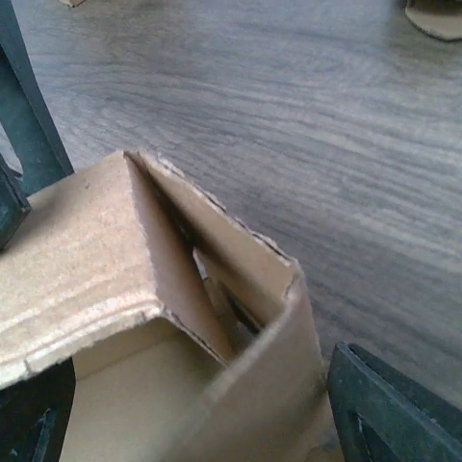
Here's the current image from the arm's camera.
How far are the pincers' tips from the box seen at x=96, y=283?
Approx. 0.04 m.
